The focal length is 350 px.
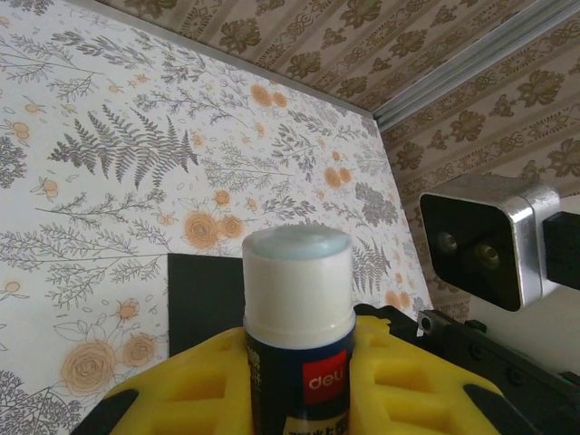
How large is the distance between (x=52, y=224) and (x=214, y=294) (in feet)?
0.558

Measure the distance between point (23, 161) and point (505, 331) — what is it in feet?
1.256

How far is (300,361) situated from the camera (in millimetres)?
72

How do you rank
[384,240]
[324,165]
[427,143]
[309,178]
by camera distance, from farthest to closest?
1. [427,143]
2. [384,240]
3. [324,165]
4. [309,178]

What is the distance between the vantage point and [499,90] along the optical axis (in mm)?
680

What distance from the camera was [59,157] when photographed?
33.5 centimetres

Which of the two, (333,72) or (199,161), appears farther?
(333,72)

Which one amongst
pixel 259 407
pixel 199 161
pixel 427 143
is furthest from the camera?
pixel 427 143

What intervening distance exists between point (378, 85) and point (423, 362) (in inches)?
30.41

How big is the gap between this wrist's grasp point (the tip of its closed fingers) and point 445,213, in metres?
0.077

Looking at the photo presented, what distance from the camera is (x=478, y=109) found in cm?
70.9

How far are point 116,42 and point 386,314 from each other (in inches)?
17.47

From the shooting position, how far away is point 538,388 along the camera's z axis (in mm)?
113

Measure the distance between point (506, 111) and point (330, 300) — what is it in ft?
2.470

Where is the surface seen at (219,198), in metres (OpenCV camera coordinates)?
(-0.092, -0.025, 0.443)

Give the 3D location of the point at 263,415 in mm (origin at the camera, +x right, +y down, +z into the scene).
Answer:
(-7, 44, 79)

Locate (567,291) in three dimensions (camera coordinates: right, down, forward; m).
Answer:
(0.096, 0.025, 0.121)

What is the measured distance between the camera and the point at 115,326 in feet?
1.039

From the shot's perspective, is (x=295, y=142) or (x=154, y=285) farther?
(x=295, y=142)

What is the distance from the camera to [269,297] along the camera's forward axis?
7.3cm

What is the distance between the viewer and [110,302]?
12.62 inches

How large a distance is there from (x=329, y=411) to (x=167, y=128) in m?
0.415

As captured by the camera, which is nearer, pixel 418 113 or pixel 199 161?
pixel 199 161

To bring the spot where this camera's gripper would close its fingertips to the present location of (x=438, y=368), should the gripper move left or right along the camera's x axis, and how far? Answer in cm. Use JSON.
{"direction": "right", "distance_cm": 2.7}

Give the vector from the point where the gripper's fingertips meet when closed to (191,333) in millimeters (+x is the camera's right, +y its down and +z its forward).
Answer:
(-105, 84, 266)

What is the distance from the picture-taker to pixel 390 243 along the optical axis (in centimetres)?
66.9

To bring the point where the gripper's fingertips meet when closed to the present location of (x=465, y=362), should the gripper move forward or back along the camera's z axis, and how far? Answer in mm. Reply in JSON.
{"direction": "forward", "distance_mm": 47}
